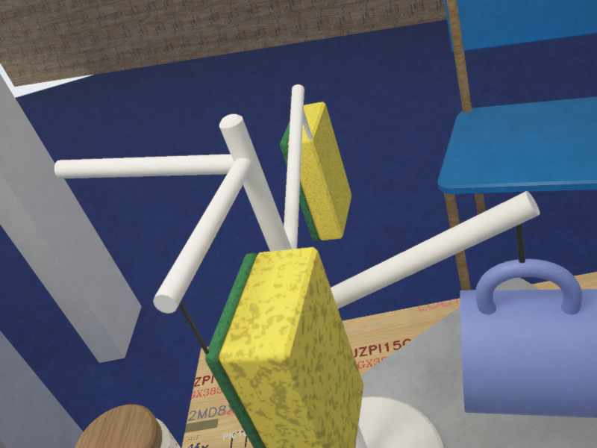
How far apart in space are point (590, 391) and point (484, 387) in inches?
2.21

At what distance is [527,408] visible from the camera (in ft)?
1.16

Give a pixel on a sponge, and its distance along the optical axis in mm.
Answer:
(286, 355), 245 mm

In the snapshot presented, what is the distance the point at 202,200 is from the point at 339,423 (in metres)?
2.59

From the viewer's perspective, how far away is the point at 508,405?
354 mm

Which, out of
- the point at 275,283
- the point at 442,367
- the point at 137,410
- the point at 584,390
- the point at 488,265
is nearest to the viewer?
the point at 275,283

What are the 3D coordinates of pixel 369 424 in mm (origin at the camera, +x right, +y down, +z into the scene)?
(60, 169, 511)

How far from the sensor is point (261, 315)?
0.871ft

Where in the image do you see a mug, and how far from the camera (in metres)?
(530, 344), 0.342 metres

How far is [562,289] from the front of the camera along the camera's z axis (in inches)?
13.26

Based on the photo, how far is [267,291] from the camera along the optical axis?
0.28 metres

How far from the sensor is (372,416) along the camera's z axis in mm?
517

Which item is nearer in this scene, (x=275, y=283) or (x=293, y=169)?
(x=275, y=283)

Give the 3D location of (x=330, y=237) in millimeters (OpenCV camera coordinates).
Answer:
(27, 11, 501)

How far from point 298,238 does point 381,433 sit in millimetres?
1881

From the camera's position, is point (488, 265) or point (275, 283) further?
point (488, 265)

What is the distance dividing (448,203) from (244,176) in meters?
1.38

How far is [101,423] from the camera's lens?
431mm

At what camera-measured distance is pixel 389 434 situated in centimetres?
49.8
